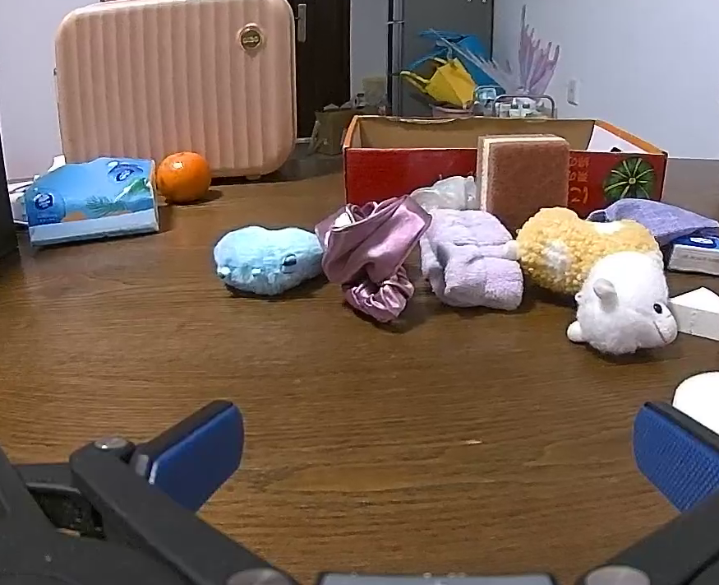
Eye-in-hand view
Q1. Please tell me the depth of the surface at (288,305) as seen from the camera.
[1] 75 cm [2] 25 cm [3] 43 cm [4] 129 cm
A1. 3

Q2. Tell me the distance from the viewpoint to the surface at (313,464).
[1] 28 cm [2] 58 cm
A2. 1

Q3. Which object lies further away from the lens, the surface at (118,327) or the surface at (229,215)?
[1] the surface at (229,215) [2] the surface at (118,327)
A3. 1

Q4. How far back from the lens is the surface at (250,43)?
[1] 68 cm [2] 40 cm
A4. 1

